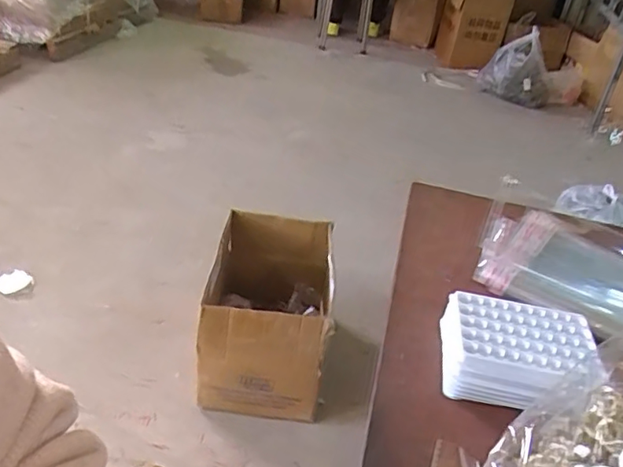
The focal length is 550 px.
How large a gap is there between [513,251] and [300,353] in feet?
2.029

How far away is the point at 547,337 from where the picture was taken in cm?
49.9

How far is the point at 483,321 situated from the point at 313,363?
0.685 m

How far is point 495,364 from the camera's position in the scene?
46.3cm

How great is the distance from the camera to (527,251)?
0.636m

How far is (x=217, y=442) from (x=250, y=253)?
0.495 meters

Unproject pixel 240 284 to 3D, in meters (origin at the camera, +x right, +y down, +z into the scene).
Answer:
(-0.196, 0.142, 1.528)

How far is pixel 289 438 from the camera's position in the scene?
4.103 feet

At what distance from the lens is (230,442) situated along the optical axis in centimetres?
121.1

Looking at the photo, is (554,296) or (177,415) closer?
(554,296)

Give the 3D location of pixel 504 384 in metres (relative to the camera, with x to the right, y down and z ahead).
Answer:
(0.158, 0.124, 0.455)

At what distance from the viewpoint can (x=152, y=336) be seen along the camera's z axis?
4.711ft

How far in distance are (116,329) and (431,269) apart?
1.095 meters

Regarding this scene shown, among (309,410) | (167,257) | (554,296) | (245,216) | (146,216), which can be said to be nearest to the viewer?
(554,296)

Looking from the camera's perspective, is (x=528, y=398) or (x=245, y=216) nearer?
(x=528, y=398)

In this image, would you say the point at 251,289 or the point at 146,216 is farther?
the point at 146,216

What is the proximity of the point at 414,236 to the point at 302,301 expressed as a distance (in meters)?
0.616

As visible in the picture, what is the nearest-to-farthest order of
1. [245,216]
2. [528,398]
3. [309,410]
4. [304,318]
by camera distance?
[528,398]
[304,318]
[309,410]
[245,216]

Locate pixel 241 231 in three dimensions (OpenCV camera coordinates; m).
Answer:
(-0.186, -0.005, 1.478)

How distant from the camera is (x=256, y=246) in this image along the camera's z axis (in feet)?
4.850

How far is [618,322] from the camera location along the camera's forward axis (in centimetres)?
54.5

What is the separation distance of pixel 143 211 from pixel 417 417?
5.539 feet

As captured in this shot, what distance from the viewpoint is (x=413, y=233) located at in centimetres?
67.2
